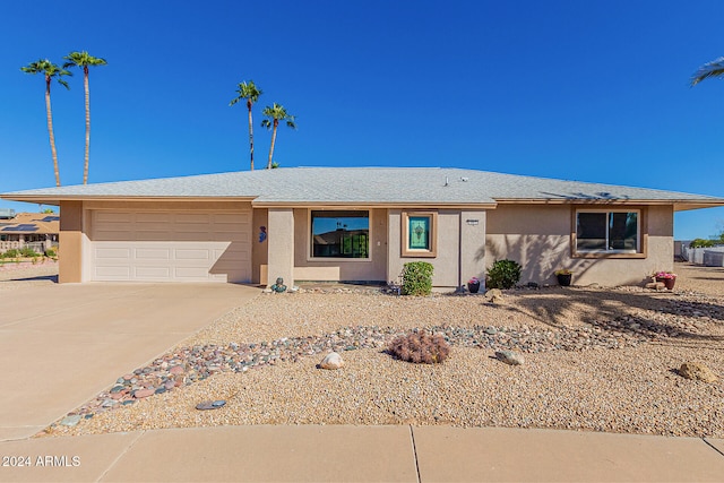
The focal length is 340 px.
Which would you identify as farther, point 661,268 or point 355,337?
point 661,268

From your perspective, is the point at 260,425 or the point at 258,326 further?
the point at 258,326

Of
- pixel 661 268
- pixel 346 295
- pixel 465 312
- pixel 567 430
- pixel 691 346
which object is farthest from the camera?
pixel 661 268

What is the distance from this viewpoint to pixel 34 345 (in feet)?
17.9

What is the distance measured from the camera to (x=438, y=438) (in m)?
3.02

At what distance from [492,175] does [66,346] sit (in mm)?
15020

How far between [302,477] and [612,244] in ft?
41.8

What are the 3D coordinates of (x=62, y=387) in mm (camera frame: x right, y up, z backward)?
(-3499, -1706, -4012)

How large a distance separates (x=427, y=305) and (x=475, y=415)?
4576mm

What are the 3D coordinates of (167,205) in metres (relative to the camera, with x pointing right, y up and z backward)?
(-6.79, 1.27, -12.01)

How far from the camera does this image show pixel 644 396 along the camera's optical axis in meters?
3.65

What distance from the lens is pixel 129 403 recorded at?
365 centimetres

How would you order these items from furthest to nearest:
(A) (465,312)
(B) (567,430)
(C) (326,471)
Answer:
(A) (465,312), (B) (567,430), (C) (326,471)

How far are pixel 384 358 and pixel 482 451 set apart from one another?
2.00 metres

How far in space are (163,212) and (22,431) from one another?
10126 mm

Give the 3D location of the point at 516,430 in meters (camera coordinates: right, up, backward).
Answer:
(1.41, -1.72, -3.12)

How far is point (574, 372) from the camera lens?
4.26 m

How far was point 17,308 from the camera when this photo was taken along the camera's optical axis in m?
7.95

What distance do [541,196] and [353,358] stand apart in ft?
30.9

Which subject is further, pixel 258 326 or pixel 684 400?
pixel 258 326

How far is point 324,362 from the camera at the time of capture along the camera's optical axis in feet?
14.5

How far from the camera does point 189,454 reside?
9.23 ft

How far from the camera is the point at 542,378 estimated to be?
4078 mm
